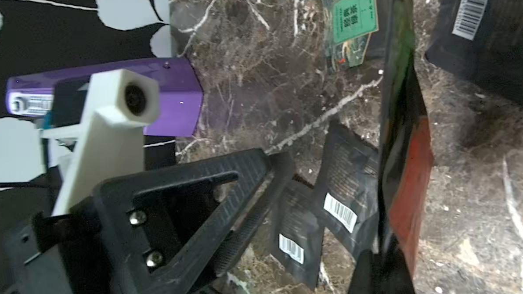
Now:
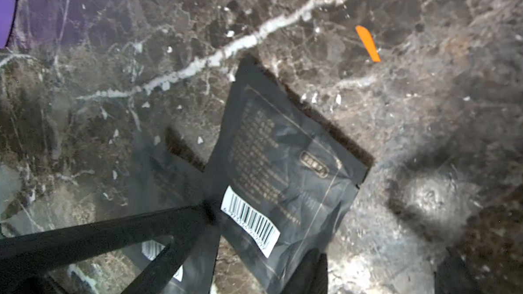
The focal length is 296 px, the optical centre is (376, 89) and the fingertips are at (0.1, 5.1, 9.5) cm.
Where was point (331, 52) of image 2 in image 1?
[373, 110]
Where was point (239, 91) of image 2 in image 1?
[330, 138]
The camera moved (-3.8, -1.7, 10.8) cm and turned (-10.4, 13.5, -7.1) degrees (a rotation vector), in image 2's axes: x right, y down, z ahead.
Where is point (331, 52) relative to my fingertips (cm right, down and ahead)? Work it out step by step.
Match in image 1: (373, 110)
Lens distortion: small
With the camera's turn undone = (373, 110) rotated by (10.4, -13.5, 7.1) degrees = (302, 51)
Disparity in x = 302 − 331 = -29 px
Pixels from centre = 302 − 376 = -74 px
Depth = (focal length × move right − pixels from centre × move ahead) / disparity = (296 × (-3.8) − (-74) × 10.8) / (-29) = (-1124.8 − (-799.2)) / (-29) = -325.6 / (-29) = 11.2 cm
Right of the camera = (x − centre x) × depth / focal length = (331 − 376) × 11.2 / 296 = -1.7 cm
Down from the camera = (y − centre y) × depth / focal length = (52 − 89) × 11.2 / 296 = -1.4 cm
From the fingertips = (right, down, depth) − fingertips = (-1.7, -1.4, 11.2) − (0.1, 5.1, 9.5) = (-1.8, -6.5, 1.7) cm
Would the fingertips close on that exact spot? no
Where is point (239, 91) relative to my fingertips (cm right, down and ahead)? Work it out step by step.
Match in image 1: (330, 138)
Lens distortion: small, but non-square pixels can throw off triangulation
Estimated depth ≈ 14.1 cm
Right of the camera = (x − centre x) × depth / focal length = (239 − 376) × 14.1 / 296 = -6.5 cm
Down from the camera = (y − centre y) × depth / focal length = (91 − 89) × 14.1 / 296 = 0.1 cm
From the fingertips = (right, down, depth) − fingertips = (-6.5, 0.1, 14.1) − (0.1, 5.1, 9.5) = (-6.6, -5.0, 4.6) cm
Would the fingertips close on that exact spot? no
